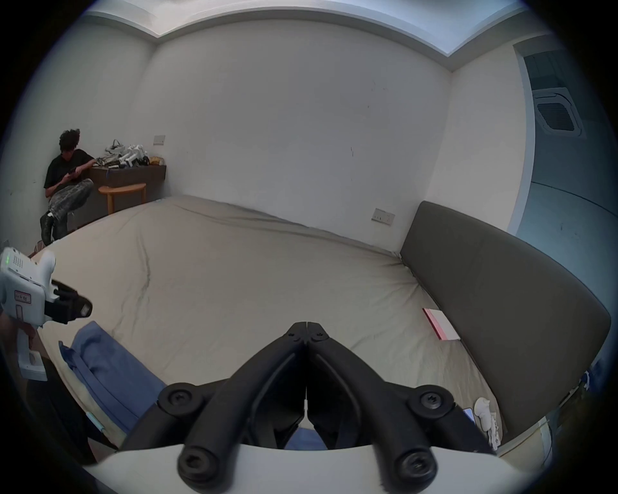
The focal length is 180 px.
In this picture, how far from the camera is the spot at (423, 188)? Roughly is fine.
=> roughly 123 centimeters
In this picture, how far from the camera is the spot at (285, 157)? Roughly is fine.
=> roughly 124 centimeters
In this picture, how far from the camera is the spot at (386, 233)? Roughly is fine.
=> roughly 140 centimeters
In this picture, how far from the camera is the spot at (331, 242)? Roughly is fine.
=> roughly 124 centimeters
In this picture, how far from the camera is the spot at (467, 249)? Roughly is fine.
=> roughly 69 centimeters
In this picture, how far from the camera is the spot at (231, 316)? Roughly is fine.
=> roughly 46 centimeters
